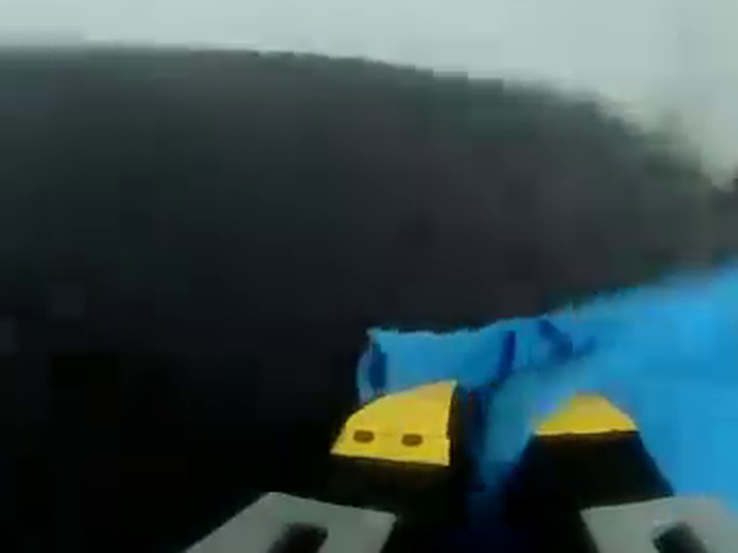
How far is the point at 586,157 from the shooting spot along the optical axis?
25.6 centimetres

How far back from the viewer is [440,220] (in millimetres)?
161

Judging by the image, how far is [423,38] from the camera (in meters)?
0.407

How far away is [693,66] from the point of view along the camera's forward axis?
1.705ft

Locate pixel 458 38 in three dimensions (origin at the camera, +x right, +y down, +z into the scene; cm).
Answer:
(8.5, -24.1, 41.7)

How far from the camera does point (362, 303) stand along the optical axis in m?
0.124

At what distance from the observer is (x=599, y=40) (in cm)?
45.5

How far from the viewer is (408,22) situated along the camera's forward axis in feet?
1.284

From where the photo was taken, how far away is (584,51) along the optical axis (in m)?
0.465

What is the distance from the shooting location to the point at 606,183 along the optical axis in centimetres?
23.7
